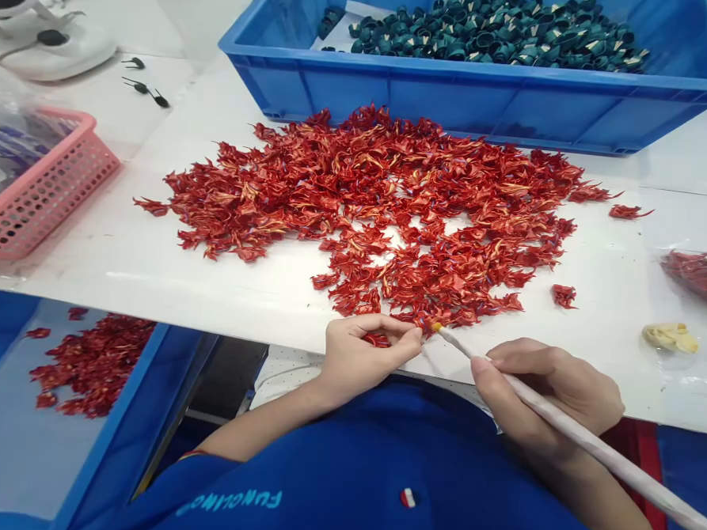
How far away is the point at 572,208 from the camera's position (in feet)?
1.060

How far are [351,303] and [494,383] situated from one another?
0.172 metres

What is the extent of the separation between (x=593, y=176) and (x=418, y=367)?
16.91 inches

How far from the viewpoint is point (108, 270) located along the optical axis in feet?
1.226

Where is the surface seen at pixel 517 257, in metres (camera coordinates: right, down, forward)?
(0.197, -0.012, 0.284)

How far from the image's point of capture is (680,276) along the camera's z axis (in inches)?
10.43

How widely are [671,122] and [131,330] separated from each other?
965 millimetres

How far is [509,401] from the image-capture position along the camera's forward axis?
5.39 inches

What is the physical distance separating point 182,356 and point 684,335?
2.364ft

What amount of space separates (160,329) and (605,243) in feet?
2.213

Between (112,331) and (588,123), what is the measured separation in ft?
3.023

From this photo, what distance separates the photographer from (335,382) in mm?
201

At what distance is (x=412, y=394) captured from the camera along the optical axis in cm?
31.2

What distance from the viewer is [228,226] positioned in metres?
0.340

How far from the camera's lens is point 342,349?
0.205m

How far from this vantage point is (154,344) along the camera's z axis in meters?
0.421

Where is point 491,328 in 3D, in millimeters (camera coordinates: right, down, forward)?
(159, 97, 273)

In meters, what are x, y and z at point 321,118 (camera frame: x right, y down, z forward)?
(-0.047, -0.300, 0.389)
